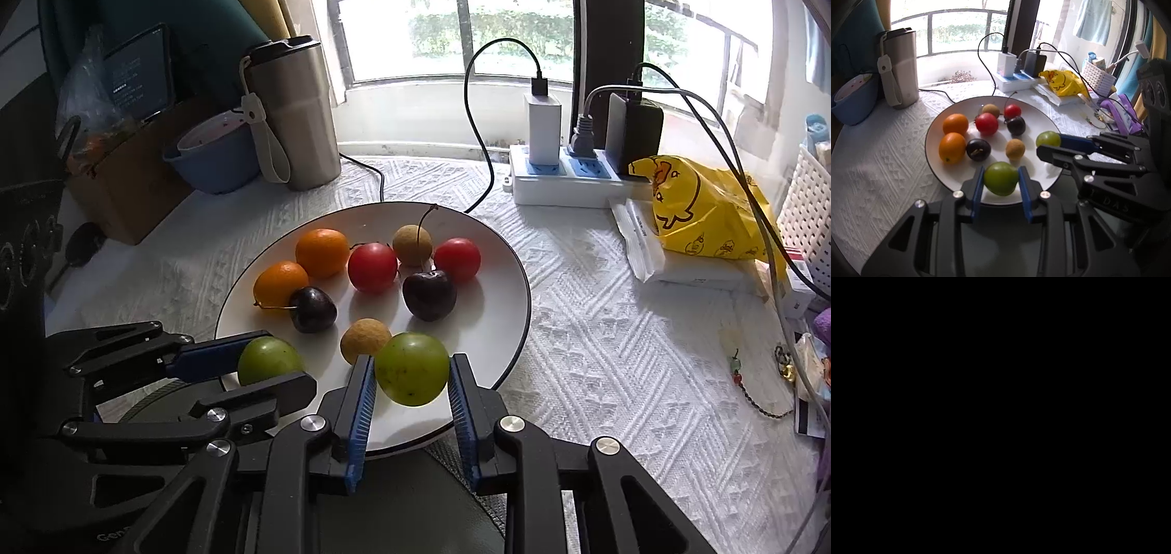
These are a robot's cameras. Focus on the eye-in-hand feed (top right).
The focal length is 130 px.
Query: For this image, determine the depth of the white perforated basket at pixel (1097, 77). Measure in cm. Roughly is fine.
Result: 28 cm
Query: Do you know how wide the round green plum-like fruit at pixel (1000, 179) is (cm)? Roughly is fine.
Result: 3 cm
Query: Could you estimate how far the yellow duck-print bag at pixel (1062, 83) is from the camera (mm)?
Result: 258 mm
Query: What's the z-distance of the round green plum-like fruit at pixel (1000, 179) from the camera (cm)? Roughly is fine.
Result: 10 cm
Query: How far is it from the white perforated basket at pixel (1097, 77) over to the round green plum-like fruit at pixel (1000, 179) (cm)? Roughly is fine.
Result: 40 cm
